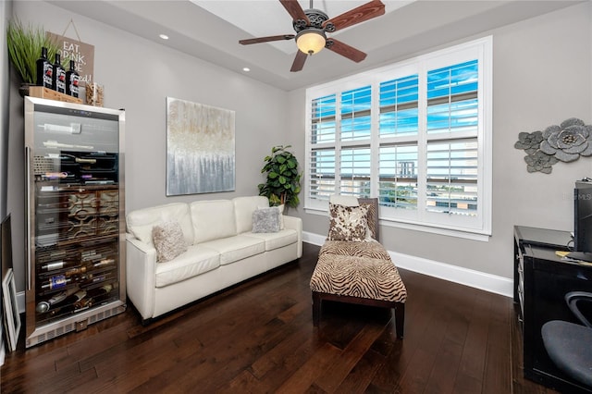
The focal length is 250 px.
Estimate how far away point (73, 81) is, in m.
2.297
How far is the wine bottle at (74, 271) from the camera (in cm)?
227.0
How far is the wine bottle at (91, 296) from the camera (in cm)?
238.5
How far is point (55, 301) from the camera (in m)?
2.156
